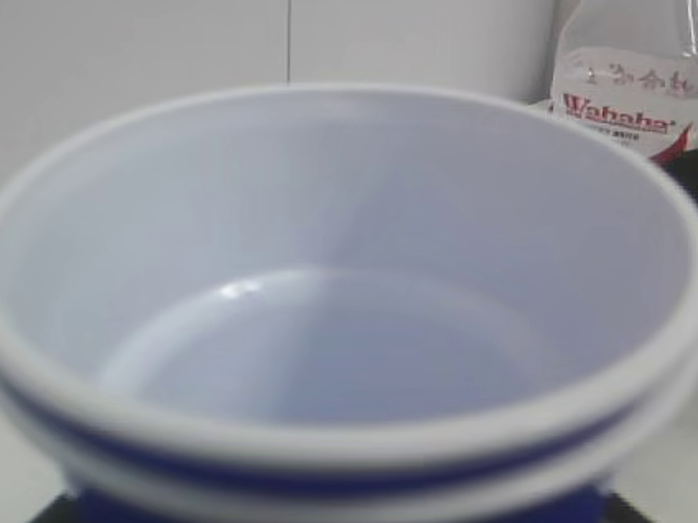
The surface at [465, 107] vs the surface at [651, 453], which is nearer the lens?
the surface at [465, 107]
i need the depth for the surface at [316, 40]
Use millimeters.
536 millimeters
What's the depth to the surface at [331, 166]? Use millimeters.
117 millimeters
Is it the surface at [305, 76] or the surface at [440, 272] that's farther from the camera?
the surface at [305, 76]
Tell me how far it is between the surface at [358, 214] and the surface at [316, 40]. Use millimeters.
440 millimeters
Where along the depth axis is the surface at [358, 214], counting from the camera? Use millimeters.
119 millimeters
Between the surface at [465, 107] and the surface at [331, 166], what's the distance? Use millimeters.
20 millimeters
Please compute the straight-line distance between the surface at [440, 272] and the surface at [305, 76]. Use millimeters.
442 millimeters
